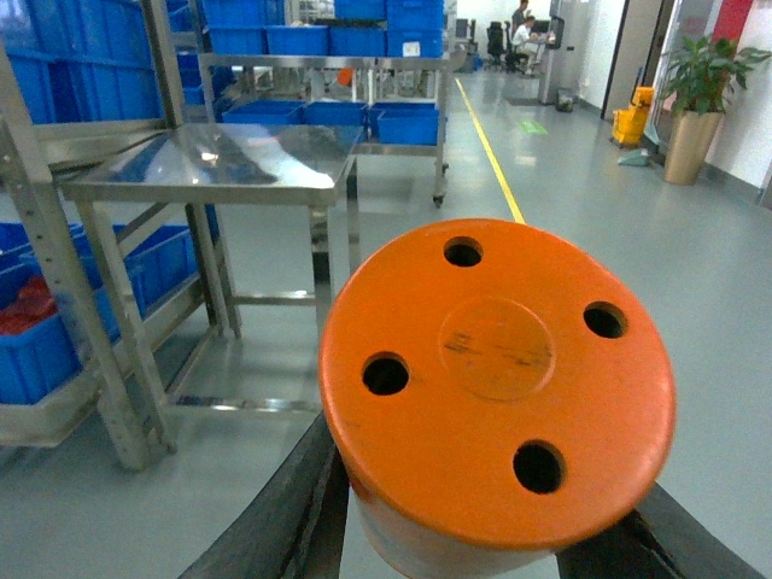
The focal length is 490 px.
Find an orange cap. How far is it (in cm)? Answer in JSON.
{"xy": [497, 389], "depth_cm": 6.3}
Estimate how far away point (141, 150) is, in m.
1.178
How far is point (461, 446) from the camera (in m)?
0.063
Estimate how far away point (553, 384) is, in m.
0.063
